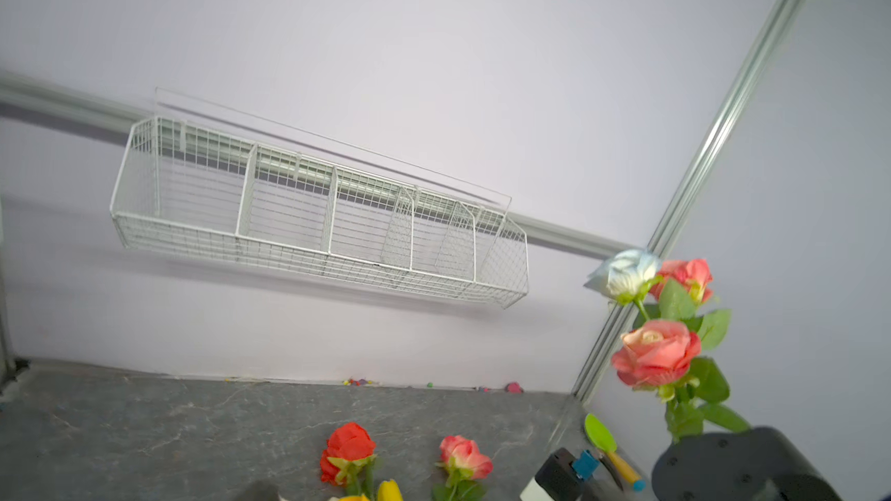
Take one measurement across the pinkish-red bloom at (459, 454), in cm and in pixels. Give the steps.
Physical span ≈ 9.1 cm
Edges: (440, 447), (492, 467)
Span in the image = √((492 − 440)² + (467 − 447)²) = 56 px
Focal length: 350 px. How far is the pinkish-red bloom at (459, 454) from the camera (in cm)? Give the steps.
Distance from the camera = focal length × physical span ÷ span in the image = 350 × 9.1 ÷ 56 = 56.9 cm
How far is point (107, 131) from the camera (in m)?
0.471
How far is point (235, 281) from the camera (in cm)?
60.3
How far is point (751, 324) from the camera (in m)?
0.667
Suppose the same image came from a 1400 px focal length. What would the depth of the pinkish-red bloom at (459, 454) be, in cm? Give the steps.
Distance from the camera = focal length × physical span ÷ span in the image = 1400 × 9.1 ÷ 56 = 227.5 cm
